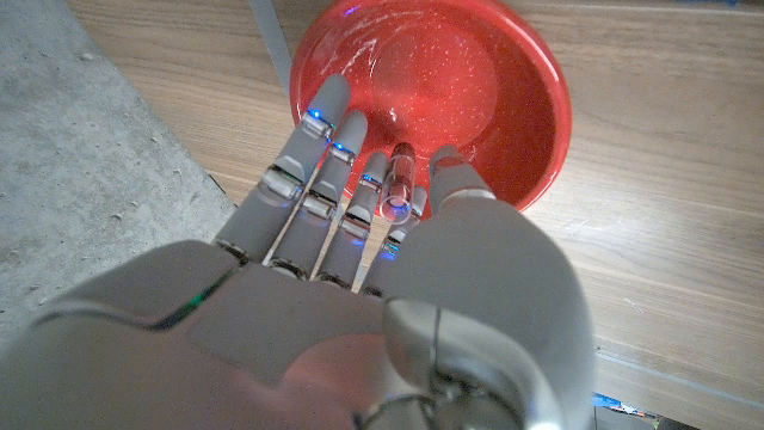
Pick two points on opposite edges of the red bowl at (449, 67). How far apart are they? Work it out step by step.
Actual size ≈ 14.3 cm
Edges: (291, 87), (569, 110)
Size in pixels = √((569 − 291)² + (110 − 87)²) = 279 px
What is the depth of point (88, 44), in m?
0.263
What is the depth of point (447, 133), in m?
0.208
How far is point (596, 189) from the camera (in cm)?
20.5
